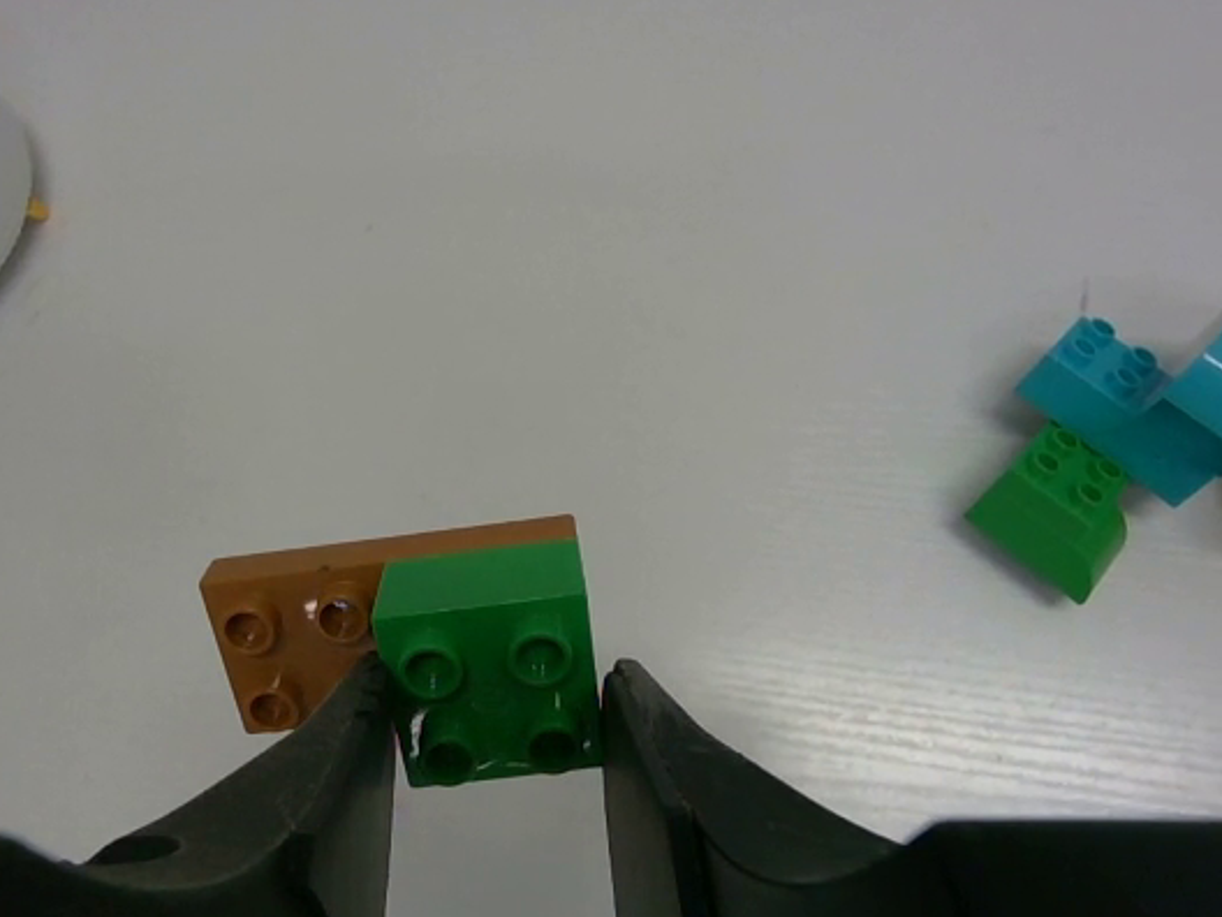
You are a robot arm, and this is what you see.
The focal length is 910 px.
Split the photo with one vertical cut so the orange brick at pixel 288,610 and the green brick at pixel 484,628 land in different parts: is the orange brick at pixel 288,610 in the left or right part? left
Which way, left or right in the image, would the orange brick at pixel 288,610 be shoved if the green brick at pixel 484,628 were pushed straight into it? left
